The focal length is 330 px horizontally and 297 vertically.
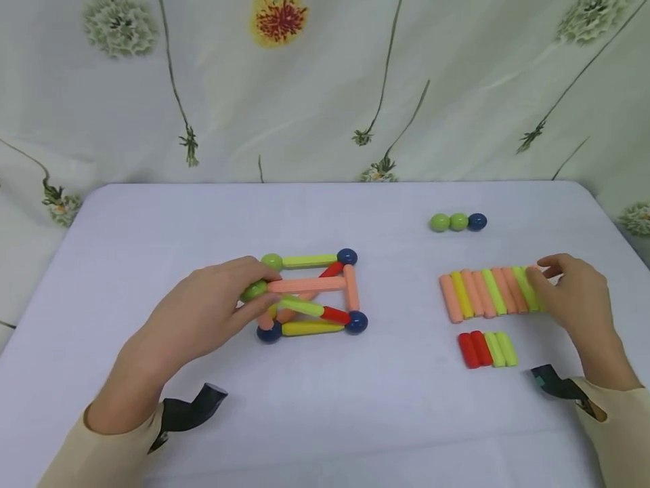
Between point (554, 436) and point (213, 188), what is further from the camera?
point (213, 188)

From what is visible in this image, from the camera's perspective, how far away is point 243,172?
0.64 m

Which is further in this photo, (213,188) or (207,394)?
(213,188)

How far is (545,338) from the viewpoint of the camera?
437 millimetres

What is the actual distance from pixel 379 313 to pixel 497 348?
6.88 inches

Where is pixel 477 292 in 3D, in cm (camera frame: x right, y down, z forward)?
(24.1, 8.4, 49.8)

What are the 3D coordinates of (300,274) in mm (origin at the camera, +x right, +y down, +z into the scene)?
(-38, 55, 524)

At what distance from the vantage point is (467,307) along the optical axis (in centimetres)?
48.7

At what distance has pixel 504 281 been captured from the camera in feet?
1.67

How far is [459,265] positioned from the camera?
1.792 feet

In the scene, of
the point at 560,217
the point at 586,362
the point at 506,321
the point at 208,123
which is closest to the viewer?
the point at 586,362

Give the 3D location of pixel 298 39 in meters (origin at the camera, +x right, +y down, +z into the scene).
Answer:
(-0.034, -0.289, 0.422)

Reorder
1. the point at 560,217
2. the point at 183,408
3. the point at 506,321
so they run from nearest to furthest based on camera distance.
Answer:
1. the point at 183,408
2. the point at 506,321
3. the point at 560,217

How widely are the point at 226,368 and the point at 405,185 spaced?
49.5cm

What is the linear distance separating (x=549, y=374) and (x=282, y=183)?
0.56 meters

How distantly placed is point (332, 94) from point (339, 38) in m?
0.08

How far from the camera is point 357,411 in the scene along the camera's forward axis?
1.342 feet

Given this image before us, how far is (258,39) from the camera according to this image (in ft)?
1.39

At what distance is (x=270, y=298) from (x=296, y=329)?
5.14 inches

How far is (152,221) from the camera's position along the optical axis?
596 mm

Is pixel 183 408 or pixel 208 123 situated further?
pixel 208 123

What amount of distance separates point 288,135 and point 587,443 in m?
0.62

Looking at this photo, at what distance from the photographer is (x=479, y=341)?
0.45 metres
